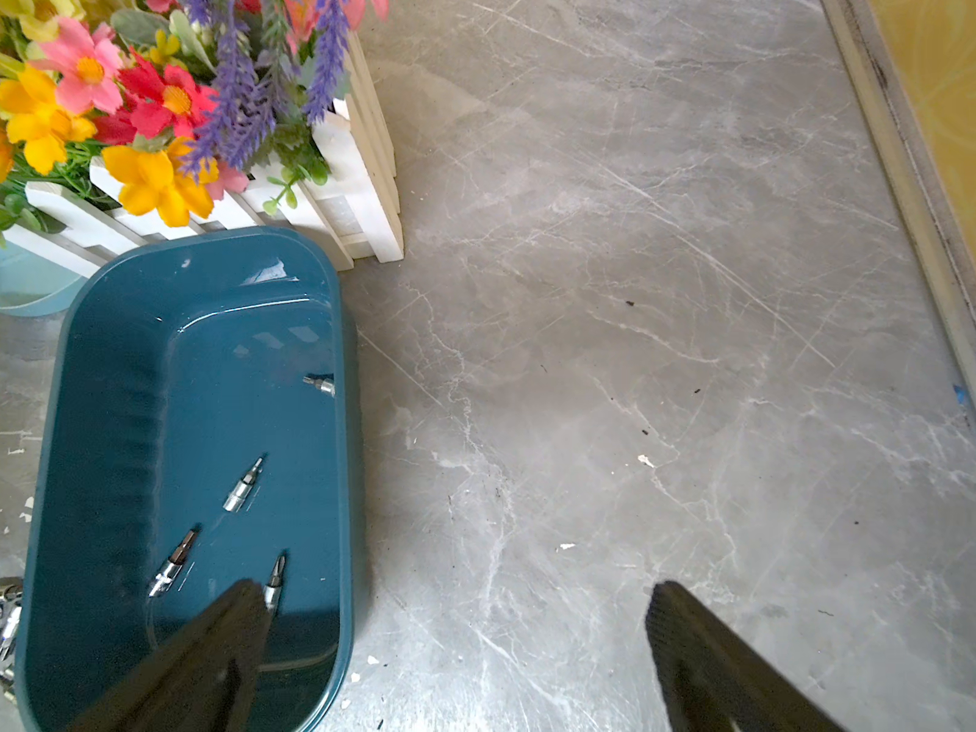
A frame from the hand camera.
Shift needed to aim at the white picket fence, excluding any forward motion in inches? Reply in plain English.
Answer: 2.6 inches left and 2.2 inches up to line up with the white picket fence.
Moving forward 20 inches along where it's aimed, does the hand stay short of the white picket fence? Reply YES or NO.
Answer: NO
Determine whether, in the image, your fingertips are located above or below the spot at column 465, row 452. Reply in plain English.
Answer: The fingertips appear below the spot at column 465, row 452 in the image.
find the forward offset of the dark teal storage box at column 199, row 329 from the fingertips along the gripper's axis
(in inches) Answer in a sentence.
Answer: It's 8.4 inches.
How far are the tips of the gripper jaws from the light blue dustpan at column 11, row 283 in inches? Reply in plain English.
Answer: Around 16.9 inches to the light blue dustpan at column 11, row 283.
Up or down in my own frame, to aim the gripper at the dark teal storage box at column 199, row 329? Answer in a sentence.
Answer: In the end effector's frame, pointing straight at the dark teal storage box at column 199, row 329 requires the gripper to move down.
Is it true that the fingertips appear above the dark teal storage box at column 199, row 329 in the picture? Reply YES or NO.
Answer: NO.
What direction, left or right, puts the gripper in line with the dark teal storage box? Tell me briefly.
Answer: Left, as far as I can tell.
